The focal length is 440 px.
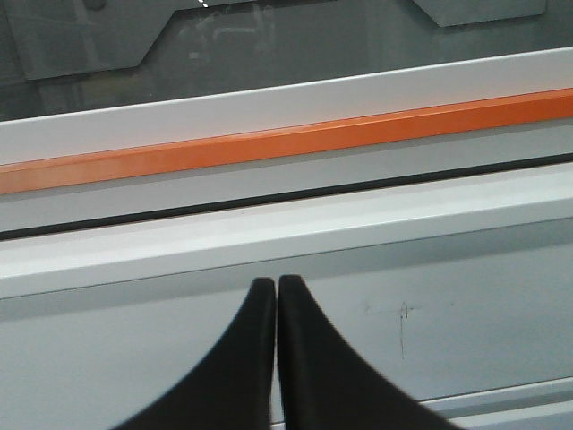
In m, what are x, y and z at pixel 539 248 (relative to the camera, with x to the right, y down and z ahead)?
(0.238, 0.047, 0.400)

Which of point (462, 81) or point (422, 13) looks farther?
point (422, 13)

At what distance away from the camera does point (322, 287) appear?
397mm

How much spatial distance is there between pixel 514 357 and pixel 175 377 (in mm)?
331

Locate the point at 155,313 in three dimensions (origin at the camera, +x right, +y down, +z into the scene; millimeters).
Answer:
(-108, 104, 394)

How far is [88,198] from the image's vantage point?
402 mm

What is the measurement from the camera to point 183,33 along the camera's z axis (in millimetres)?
993

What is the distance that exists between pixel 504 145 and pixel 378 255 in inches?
6.27

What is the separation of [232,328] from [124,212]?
35.1 cm

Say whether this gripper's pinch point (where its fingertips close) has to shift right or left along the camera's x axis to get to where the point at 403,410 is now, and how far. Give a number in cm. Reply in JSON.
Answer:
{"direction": "right", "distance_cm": 1.7}

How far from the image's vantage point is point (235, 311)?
39.8 centimetres

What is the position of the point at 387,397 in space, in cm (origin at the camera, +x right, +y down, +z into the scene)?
(1.6, 3.0, 6.5)

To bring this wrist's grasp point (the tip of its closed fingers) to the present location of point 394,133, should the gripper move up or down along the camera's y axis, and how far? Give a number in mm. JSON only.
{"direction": "up", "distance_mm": 85}

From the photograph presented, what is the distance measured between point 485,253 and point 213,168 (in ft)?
0.841

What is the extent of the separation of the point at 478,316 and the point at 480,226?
99 mm

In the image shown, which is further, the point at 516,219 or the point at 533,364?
the point at 533,364

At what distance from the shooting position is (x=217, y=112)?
388 millimetres

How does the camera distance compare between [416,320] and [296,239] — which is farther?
[416,320]

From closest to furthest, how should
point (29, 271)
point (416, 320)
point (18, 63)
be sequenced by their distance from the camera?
point (29, 271)
point (416, 320)
point (18, 63)

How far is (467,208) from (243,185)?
198 mm

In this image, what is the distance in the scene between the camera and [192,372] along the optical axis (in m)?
0.074

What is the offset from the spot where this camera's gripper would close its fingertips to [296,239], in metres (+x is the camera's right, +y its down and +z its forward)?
(0.017, 0.006, 0.249)

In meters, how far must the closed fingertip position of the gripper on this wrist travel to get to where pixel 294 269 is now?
0.270

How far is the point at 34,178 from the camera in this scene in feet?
1.247

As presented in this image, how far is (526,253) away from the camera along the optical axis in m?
0.401

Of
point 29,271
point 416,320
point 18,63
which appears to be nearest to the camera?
point 29,271

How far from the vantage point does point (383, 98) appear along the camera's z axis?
1.289 feet
